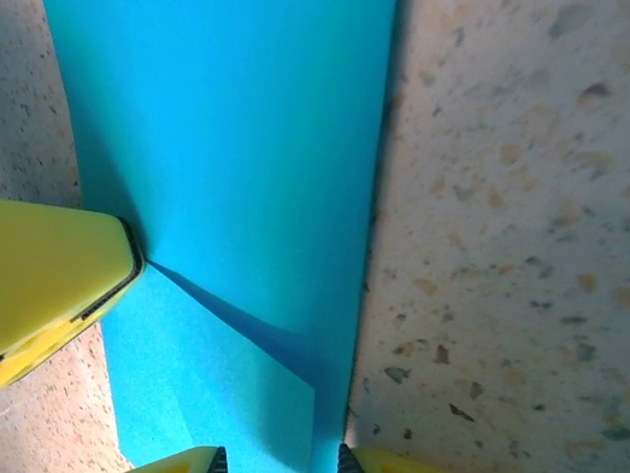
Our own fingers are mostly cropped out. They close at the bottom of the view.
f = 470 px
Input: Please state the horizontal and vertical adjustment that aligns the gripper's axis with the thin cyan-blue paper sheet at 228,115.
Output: left: 1.0 centimeters, up: 6.3 centimeters
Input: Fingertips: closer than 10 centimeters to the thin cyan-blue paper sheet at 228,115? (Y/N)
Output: Y
